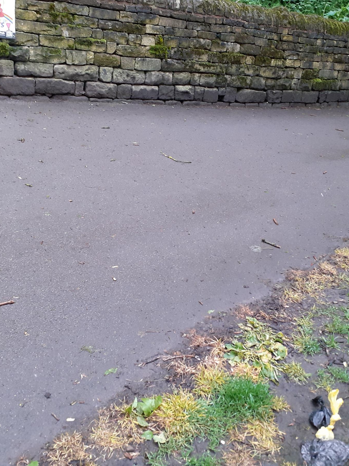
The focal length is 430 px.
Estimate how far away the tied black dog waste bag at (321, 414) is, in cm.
243.9
